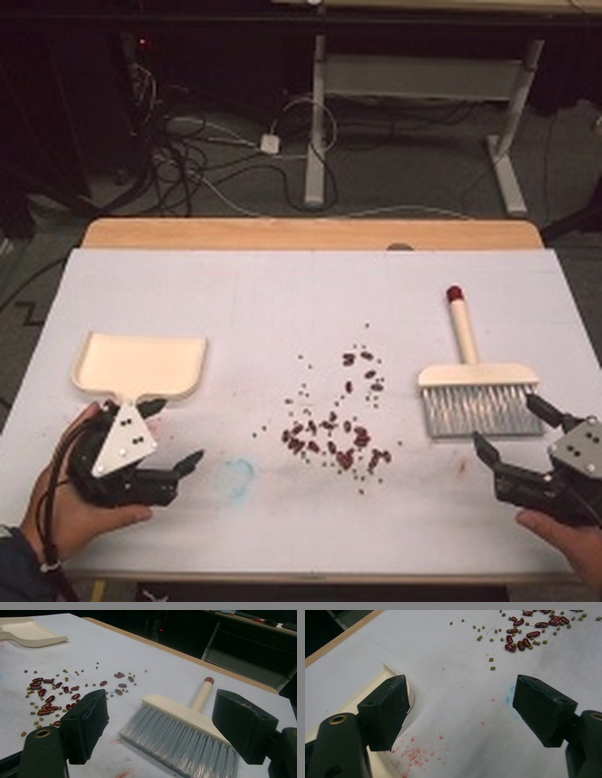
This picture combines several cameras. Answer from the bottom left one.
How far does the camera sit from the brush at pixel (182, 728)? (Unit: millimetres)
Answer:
Roughly 235 millimetres.
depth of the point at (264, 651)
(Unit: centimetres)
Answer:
The depth is 135.2 centimetres.
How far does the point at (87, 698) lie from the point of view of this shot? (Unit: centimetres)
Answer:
Estimated at 8.2 centimetres.
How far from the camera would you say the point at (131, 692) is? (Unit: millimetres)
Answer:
It's about 290 millimetres away.
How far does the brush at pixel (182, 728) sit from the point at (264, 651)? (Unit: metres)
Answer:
approx 1.552 metres
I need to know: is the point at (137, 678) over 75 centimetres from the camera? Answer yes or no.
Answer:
No.
